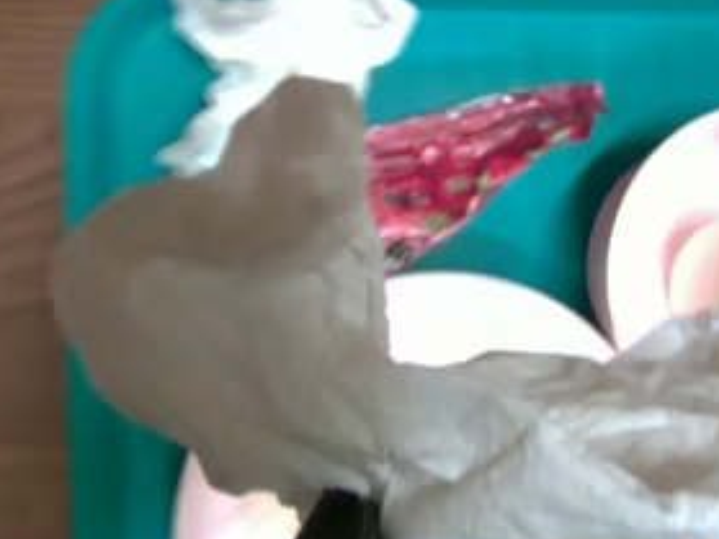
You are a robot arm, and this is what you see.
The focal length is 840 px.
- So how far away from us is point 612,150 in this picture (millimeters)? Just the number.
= 332
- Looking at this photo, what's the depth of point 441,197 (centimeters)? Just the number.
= 30.7
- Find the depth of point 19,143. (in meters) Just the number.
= 0.310
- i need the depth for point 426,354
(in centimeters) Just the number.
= 32.2
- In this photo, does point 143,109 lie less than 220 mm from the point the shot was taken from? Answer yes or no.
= no
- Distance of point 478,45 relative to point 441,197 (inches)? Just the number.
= 2.6
